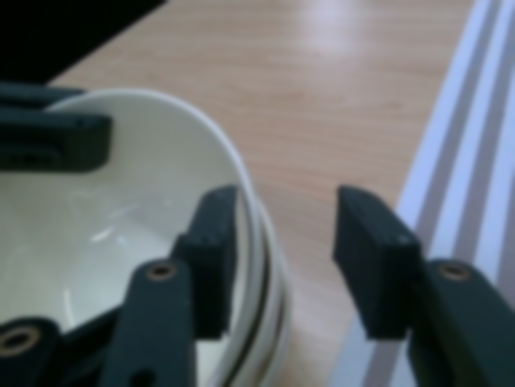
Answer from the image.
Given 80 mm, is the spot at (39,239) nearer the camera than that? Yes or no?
No.
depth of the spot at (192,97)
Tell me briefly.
Depth: 378 mm.
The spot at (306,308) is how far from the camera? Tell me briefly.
Maybe 195 mm.
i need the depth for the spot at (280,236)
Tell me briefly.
Roughly 232 mm from the viewpoint.
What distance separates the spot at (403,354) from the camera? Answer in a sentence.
It's about 169 mm away.
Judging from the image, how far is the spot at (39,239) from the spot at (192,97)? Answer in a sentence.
My estimate is 243 mm.
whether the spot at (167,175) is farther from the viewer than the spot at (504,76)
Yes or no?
No.
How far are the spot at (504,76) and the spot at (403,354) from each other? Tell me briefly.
Estimated: 254 mm.
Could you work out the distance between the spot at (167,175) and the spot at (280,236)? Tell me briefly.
Roughly 97 mm in a straight line.
